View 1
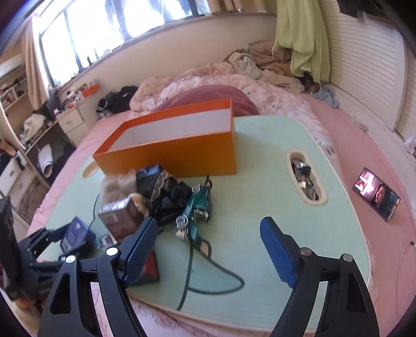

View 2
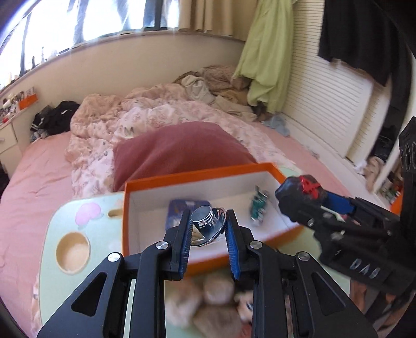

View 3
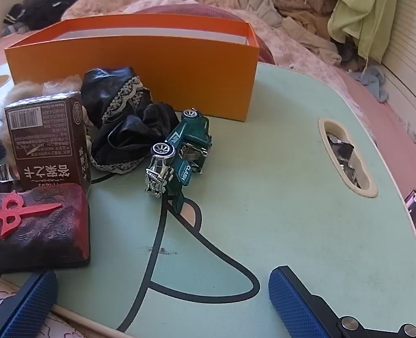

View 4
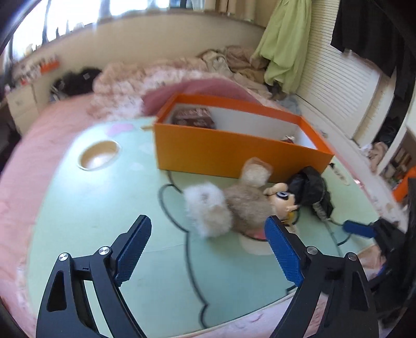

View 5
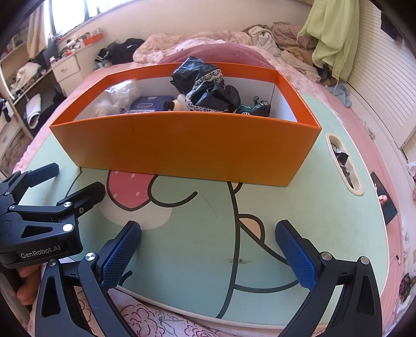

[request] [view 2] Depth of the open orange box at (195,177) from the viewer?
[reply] Looks like 25.9 centimeters.
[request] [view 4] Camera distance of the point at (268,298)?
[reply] I'd say 11.9 centimeters.
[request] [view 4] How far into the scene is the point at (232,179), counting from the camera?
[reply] 22.7 centimeters from the camera.
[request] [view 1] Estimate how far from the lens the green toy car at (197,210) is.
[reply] Its depth is about 18.1 centimeters.
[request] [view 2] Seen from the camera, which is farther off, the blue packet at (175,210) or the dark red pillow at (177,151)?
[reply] The dark red pillow is the more distant one.
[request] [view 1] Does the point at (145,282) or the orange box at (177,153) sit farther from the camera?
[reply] The orange box at (177,153), I'd say.
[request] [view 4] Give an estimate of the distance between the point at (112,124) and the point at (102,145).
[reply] approx 8.3 centimeters
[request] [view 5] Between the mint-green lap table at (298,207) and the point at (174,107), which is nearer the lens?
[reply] I'd say the mint-green lap table at (298,207).
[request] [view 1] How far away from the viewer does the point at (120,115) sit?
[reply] About 116.8 centimeters from the camera.
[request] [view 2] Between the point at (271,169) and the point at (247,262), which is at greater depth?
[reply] The point at (271,169), I'd say.
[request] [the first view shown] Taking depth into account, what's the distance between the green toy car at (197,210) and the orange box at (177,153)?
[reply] Somewhere around 9.0 centimeters.
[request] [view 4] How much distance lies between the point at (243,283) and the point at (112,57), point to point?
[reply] About 162.2 centimeters apart.
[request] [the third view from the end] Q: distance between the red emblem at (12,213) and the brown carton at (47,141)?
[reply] About 4.5 centimeters, straight-line.
